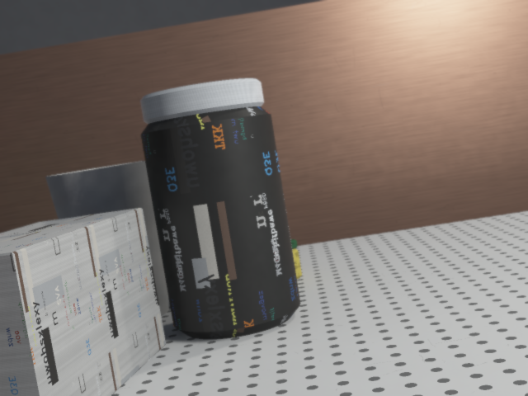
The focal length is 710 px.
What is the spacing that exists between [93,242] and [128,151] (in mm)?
630

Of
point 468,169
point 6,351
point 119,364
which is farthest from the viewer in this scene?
point 468,169

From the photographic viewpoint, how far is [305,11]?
0.91 meters

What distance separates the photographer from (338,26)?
0.91 meters

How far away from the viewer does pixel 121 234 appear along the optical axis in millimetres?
346

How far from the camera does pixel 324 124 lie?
3.027ft

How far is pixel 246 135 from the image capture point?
36.9 cm

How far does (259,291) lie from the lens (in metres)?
0.37

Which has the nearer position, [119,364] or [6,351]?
[6,351]

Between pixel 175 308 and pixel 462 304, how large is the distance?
152 mm

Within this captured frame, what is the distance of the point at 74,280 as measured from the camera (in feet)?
0.97

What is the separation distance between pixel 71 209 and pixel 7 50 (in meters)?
3.02

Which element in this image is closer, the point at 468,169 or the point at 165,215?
the point at 165,215

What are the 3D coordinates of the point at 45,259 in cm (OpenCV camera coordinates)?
(-8.4, 2.4, 27.6)

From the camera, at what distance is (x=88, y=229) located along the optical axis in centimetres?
31.4

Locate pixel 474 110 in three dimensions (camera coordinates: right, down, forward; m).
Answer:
(0.270, -0.112, 0.916)

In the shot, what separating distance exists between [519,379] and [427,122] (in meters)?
0.69

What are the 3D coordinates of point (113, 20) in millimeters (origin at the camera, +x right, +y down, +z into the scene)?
(-699, -825, 3317)

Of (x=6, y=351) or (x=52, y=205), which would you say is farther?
(x=52, y=205)

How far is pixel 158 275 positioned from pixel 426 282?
0.544 feet

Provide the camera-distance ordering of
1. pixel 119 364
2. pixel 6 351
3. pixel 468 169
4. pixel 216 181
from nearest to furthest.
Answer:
pixel 6 351 → pixel 119 364 → pixel 216 181 → pixel 468 169

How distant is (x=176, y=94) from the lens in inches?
14.34
